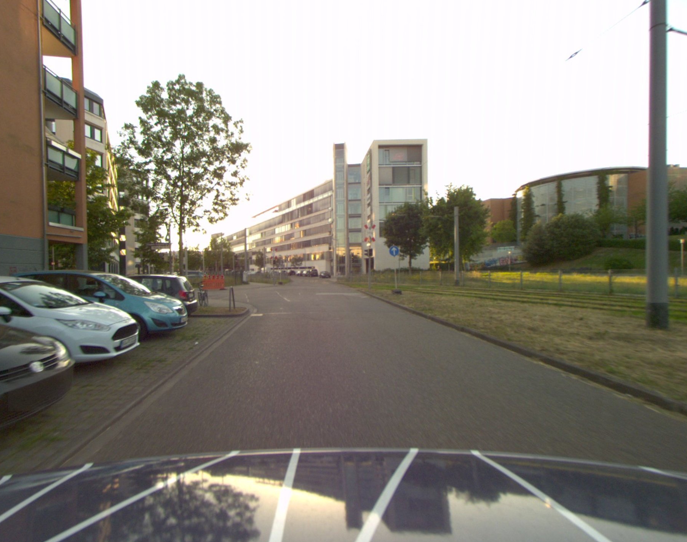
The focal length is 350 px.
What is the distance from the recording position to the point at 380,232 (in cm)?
6350

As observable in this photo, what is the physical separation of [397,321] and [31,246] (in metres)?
13.5

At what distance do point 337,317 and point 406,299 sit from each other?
6.61 m

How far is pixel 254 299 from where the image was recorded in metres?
20.1

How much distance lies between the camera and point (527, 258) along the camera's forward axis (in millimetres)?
77575

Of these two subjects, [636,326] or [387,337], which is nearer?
[387,337]

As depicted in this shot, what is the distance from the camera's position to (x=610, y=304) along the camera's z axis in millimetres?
14312

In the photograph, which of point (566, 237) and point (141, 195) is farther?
point (566, 237)

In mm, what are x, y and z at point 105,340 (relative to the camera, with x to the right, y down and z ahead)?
(-3612, 1053, 4783)

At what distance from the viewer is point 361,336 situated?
8752mm

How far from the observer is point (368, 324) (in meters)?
10.7

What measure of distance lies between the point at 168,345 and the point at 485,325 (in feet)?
26.6

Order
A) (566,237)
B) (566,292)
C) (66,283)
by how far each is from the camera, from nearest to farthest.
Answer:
(66,283) < (566,292) < (566,237)

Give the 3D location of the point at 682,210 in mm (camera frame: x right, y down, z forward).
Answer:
(55127, -9900, 65847)

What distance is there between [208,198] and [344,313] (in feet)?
22.2

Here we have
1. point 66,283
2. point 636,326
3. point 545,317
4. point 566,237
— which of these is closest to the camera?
point 66,283

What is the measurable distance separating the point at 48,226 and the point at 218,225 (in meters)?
6.55

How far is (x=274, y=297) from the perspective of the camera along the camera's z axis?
21.2 meters

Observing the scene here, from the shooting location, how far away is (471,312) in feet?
41.9

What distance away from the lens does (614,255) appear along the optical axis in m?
58.9

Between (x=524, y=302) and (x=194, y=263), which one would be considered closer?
(x=524, y=302)

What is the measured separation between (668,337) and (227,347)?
9.30 meters

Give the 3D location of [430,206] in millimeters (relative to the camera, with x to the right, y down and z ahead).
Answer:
(8401, -6443, 36491)
